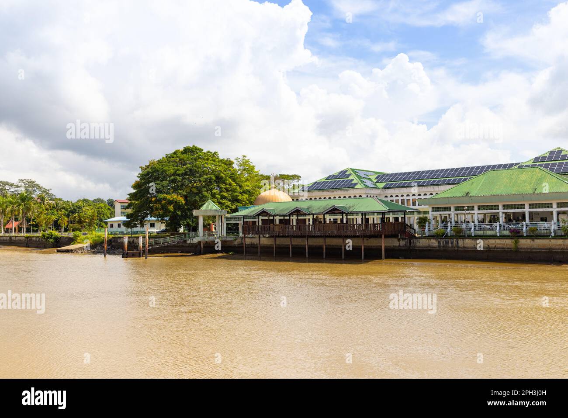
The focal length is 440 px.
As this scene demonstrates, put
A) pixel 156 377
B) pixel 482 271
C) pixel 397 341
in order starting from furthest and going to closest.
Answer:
pixel 482 271 > pixel 397 341 > pixel 156 377

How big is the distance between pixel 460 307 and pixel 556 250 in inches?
705

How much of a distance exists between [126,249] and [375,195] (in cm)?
3113

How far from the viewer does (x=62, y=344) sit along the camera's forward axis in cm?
1297

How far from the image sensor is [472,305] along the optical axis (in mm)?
17875

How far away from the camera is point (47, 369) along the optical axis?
430 inches

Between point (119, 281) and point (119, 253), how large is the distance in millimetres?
24647

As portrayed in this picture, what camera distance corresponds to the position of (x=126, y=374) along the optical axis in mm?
10461

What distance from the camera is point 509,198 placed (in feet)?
116

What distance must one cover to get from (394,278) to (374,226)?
10719 millimetres

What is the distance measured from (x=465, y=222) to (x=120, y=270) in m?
29.0

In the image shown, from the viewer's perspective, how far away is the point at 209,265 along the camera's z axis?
3625 centimetres

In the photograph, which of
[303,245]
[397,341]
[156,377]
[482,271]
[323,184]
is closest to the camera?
[156,377]

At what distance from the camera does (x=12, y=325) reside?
15.5 meters

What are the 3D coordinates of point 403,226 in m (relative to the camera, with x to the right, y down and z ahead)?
(10.28, 1.47, 38.12)

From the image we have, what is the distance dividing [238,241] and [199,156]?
13.8m

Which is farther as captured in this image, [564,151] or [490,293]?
[564,151]

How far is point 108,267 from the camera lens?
35.3m

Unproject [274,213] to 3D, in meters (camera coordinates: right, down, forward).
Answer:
(-0.95, 0.46, 42.75)

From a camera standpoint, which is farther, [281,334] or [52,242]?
[52,242]

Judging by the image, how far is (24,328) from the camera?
588 inches

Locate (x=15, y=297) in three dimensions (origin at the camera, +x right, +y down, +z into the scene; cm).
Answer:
(-1279, 422, 2111)

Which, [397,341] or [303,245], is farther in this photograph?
[303,245]
